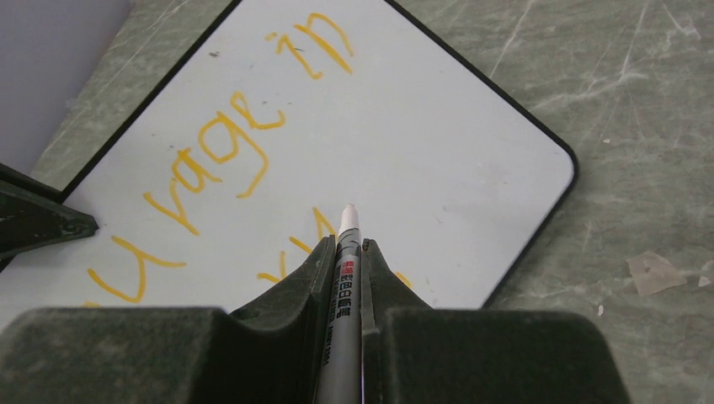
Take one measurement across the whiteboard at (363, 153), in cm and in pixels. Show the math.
Real size ≈ 36.3 cm
Edges: (90, 163), (566, 146)
Size in pixels = √((566 - 90)² + (163 - 146)²) = 476 px
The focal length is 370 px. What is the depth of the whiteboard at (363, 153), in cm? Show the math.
Depth = focal length × real size / size in pixels = 370 × 36.3 / 476 = 28.2 cm
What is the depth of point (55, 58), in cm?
66.7
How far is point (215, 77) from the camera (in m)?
0.273
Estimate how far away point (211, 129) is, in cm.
27.4
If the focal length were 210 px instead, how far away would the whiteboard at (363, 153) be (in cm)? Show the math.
Depth = focal length × real size / size in pixels = 210 × 36.3 / 476 = 16.0 cm
